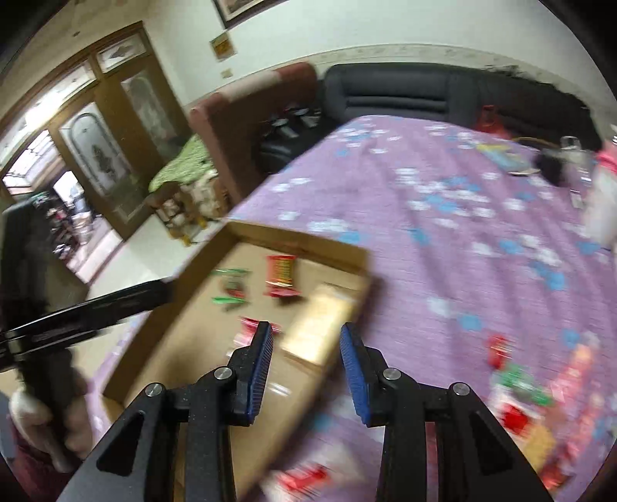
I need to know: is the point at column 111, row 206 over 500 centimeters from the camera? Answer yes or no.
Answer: no
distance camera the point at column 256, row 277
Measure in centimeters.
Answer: 27.8 centimeters
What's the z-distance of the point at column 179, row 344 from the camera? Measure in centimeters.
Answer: 24.4 centimeters
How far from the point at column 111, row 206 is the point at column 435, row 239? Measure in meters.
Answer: 3.170 meters
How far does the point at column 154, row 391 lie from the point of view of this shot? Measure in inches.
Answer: 2.5 inches
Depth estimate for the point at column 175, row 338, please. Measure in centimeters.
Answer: 25.1 centimeters
